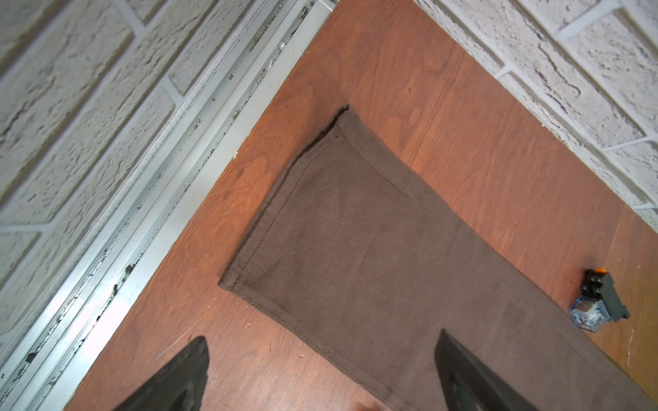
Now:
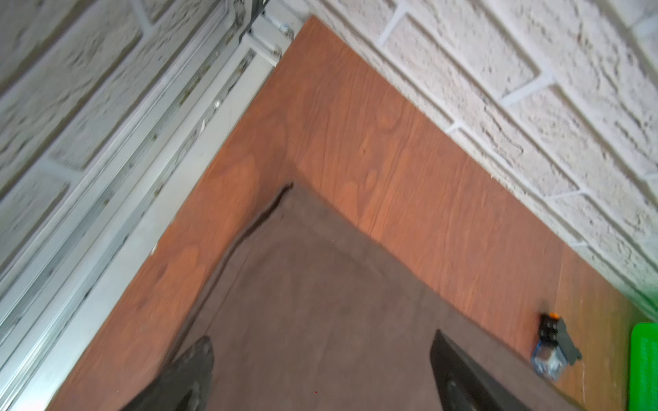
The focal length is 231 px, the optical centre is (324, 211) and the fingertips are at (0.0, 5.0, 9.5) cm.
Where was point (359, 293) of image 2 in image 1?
[397, 215]
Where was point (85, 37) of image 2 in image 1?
out of view
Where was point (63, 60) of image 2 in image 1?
out of view
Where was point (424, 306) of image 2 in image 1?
[458, 238]
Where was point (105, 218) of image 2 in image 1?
[196, 137]
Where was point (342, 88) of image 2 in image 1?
[392, 30]
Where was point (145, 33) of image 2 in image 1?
out of view
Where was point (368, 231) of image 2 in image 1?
[408, 163]
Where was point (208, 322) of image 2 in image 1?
[274, 215]
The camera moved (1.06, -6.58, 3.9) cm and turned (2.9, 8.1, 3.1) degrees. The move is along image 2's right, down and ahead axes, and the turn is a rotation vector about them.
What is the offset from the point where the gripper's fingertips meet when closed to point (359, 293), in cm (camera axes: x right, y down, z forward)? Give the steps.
In image 1: (397, 215)
Lens distortion: small, but non-square pixels can throw off triangulation
Depth by eye: about 24.4 cm
Right of the camera: about 3.7 cm
Down from the camera: about 8.1 cm
Offset = (right, down, depth) - fingertips = (3.7, 8.1, 24.4) - (0.0, 5.0, 9.5) = (3.7, 3.1, 14.9) cm
Would the fingertips close on that exact spot? no
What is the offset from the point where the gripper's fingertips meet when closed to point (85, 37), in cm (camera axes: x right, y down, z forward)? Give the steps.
In image 1: out of view, so can't triangulate
Depth by eye: about 14.4 cm
Right of the camera: about -14.9 cm
Down from the camera: about -10.2 cm
Offset = (right, down, depth) - fingertips = (-14.9, -10.2, 14.4) - (0.0, 5.0, 9.5) = (-14.9, -15.2, 4.9) cm
Would the fingertips close on that exact spot? no
